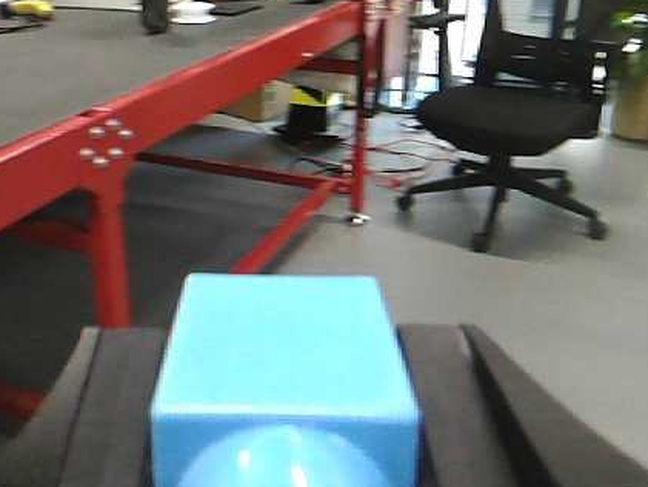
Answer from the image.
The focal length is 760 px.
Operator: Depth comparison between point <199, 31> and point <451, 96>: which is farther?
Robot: Measured from the camera, the farther of point <199, 31> and point <451, 96> is point <451, 96>.
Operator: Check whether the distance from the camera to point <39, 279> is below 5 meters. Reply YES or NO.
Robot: YES
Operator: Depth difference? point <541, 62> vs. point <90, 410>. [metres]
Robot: Measured from the camera, point <541, 62> sits behind point <90, 410> by 2.48 meters.
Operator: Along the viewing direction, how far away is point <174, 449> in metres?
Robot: Point <174, 449> has a depth from the camera of 0.09 meters.
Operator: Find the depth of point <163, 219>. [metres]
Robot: Point <163, 219> has a depth from the camera of 2.61 meters.
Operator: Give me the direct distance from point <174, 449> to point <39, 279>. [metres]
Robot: Between point <174, 449> and point <39, 279>, the distance is 2.30 meters.
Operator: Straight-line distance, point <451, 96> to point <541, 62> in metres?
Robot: The Euclidean distance from point <451, 96> to point <541, 62> measures 0.33 meters.
